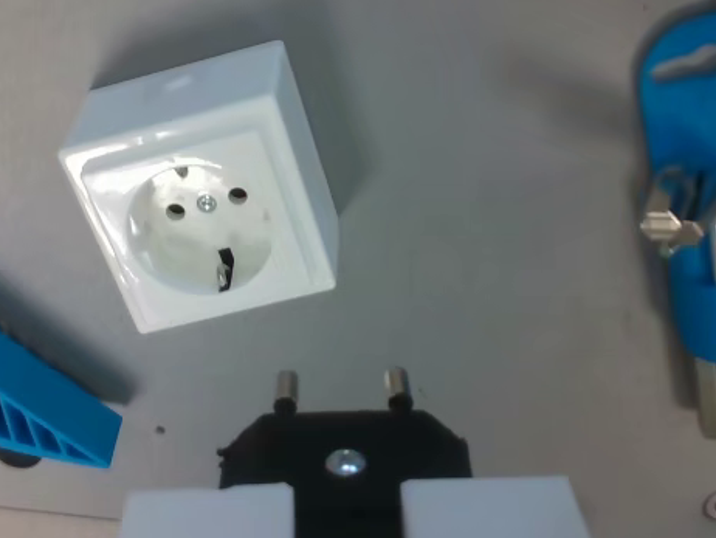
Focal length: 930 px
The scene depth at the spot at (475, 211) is 31.2 cm.
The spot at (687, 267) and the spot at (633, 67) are 6.6 cm apart.
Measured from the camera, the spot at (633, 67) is 28.9 cm away.
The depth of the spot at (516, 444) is 36.3 cm.
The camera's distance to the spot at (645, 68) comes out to 28.6 cm.
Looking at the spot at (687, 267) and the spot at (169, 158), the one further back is the spot at (687, 267).
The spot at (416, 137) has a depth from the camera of 29.8 cm.
